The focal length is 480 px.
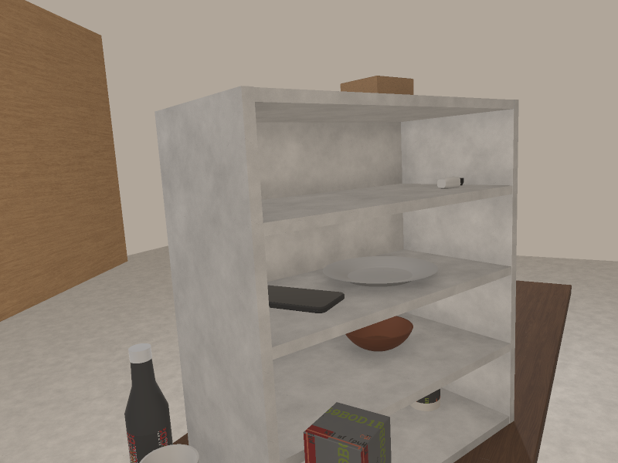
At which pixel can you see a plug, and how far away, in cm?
[449,182], 76.1 cm

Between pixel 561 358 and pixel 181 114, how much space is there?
2503mm

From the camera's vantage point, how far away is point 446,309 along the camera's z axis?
0.91 meters

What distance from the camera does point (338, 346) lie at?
84.0 centimetres

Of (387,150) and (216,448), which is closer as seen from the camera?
(216,448)

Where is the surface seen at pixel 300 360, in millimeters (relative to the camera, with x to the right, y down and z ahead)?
(-13, 214, 789)

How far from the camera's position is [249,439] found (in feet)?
1.80

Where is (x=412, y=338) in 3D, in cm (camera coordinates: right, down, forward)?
(18.5, 19.2, 85.7)

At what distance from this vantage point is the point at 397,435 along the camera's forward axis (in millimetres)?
795

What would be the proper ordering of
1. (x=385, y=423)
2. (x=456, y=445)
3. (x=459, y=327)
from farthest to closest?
1. (x=459, y=327)
2. (x=456, y=445)
3. (x=385, y=423)

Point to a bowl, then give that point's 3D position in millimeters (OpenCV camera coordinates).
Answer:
(382, 332), at (135, 184, 870)

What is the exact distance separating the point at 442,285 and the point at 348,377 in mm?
198

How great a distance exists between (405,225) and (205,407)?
0.53 m

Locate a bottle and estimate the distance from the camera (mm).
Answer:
[145, 407], 655 mm

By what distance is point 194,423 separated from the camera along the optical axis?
0.69m

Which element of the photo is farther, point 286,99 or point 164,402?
point 164,402

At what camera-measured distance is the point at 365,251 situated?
90.9 centimetres

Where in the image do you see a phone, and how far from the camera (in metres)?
(303, 299), 0.647 metres

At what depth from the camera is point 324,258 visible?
0.85m

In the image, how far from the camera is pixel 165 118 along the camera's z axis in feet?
2.02

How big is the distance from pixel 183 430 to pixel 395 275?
62.44 inches
